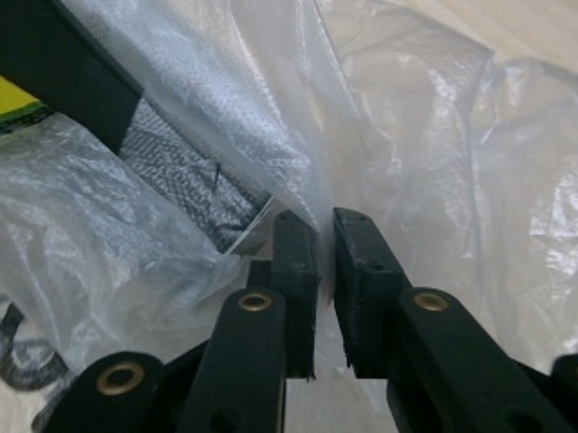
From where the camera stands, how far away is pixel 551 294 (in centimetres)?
14.4

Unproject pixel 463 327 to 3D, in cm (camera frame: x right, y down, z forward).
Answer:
(2.9, 1.8, 6.5)

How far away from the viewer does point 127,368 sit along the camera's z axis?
0.197ft

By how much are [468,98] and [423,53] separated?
0.029 metres

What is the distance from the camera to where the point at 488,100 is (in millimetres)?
175

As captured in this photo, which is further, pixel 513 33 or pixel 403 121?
pixel 513 33

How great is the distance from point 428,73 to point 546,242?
85mm

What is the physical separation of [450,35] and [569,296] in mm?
125

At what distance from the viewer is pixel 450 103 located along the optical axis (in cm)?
16.9

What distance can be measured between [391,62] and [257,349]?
0.152 meters

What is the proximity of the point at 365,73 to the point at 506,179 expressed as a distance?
75 millimetres

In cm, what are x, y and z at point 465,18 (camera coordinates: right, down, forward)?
(8.5, -9.6, 19.0)

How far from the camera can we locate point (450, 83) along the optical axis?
171mm

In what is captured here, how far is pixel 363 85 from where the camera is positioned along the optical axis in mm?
170

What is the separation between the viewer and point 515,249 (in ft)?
0.515

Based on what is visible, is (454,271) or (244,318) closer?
(244,318)

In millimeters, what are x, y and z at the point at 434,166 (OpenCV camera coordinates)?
(60, -20, 162)

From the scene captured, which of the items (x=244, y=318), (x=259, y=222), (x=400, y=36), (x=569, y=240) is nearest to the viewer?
(x=244, y=318)

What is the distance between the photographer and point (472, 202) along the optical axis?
0.158 m

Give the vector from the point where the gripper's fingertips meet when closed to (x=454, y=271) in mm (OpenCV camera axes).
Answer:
(56, 13, 38)

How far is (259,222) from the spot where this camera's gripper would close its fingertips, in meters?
0.027

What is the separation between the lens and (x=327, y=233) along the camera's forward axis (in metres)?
0.114

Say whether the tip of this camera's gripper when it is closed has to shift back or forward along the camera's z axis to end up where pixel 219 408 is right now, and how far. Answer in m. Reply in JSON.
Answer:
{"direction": "back", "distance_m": 0.063}

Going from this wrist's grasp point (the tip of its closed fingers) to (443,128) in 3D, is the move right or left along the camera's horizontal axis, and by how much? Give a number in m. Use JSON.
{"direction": "right", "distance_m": 0.058}

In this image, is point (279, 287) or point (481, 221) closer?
point (279, 287)

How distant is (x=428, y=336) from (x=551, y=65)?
7.13 inches

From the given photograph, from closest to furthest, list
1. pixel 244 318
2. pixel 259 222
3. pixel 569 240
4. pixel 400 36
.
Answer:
1. pixel 244 318
2. pixel 259 222
3. pixel 569 240
4. pixel 400 36
